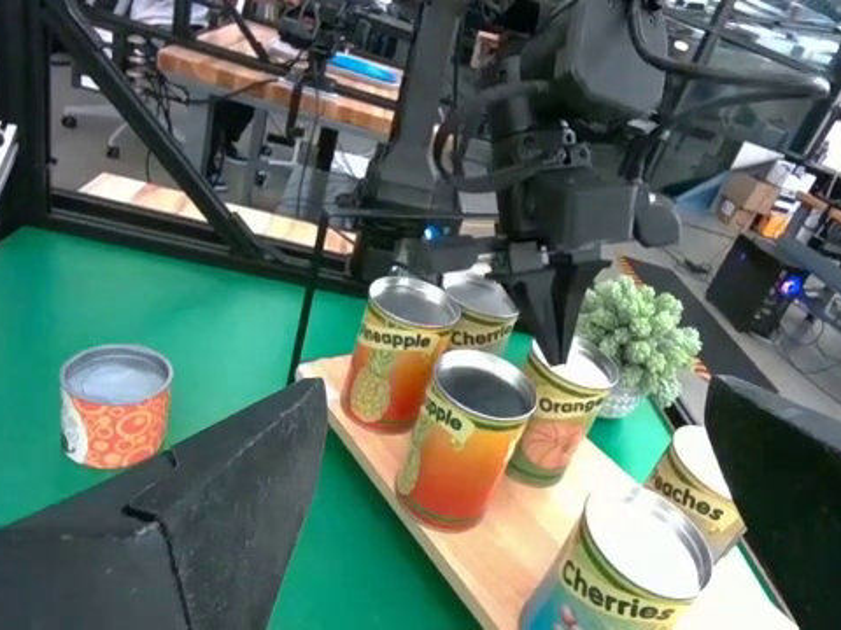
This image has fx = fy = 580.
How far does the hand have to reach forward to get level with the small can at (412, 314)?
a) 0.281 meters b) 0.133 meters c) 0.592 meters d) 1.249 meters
a
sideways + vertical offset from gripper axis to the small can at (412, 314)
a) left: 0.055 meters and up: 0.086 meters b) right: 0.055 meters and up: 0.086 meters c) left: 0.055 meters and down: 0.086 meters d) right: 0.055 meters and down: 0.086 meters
c
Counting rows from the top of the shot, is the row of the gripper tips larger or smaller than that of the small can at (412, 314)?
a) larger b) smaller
a
